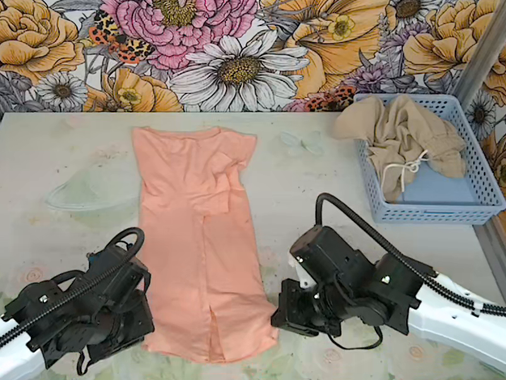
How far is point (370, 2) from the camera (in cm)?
103.8
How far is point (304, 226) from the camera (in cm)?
103.4
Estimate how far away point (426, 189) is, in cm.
110.3
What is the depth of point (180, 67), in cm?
115.6
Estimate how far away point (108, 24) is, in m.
1.072
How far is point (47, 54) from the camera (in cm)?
113.4
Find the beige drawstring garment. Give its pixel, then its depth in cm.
(397, 135), 108.8 cm
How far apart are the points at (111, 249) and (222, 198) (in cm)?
47.6
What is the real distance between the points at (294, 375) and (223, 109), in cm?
67.9
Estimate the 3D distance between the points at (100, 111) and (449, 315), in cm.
96.8
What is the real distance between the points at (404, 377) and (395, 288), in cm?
39.6
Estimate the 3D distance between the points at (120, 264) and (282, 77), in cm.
74.5
